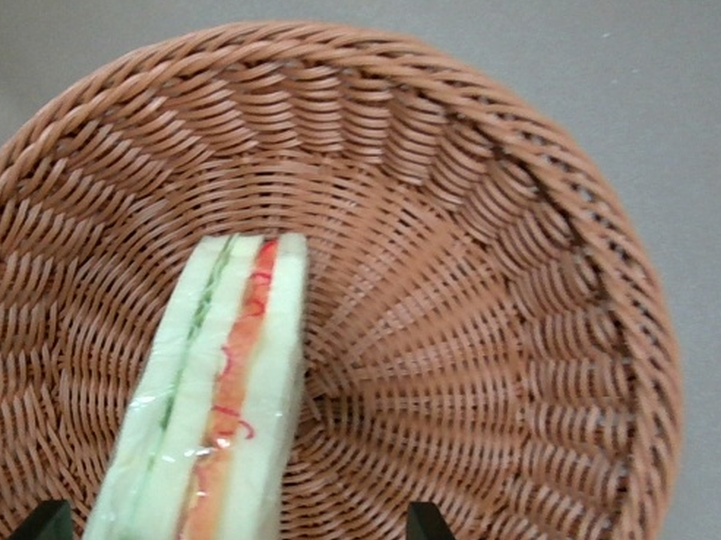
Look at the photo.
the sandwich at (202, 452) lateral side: left
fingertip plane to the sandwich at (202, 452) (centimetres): 1.5
